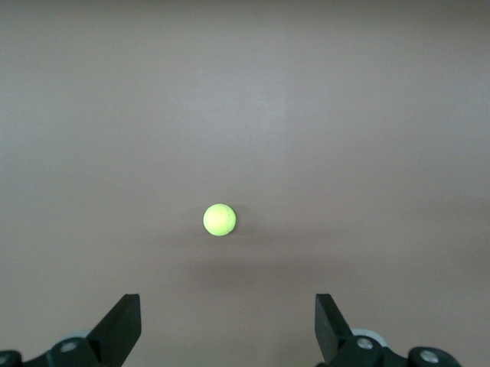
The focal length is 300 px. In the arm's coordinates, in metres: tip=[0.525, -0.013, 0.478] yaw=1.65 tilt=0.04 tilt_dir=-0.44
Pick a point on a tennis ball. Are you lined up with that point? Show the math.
Tennis ball: pixel (220, 218)
Spot straight below the gripper: (247, 187)
Offset right in the image ≈ -0.055 m
Offset up in the image ≈ -0.053 m
Image right, in the arm's axes = (cos(yaw), sin(yaw)) = (cos(1.65), sin(1.65)) = (-0.079, 0.997)
Image up, in the arm's axes = (-sin(yaw), cos(yaw)) = (-0.997, -0.079)
Move = offset right · image right + offset up · image up = -0.055 · (-0.079, 0.997) + (-0.053) · (-0.997, -0.079) = (0.057, -0.051) m
Target = tip + move = (0.525, -0.013) + (0.057, -0.051) = (0.582, -0.064) m
Length of the move = √(0.057² + (-0.051)²) = 0.076 m
Lined up (within 0.02 m)? 0.076 ≥ 0.02, so no
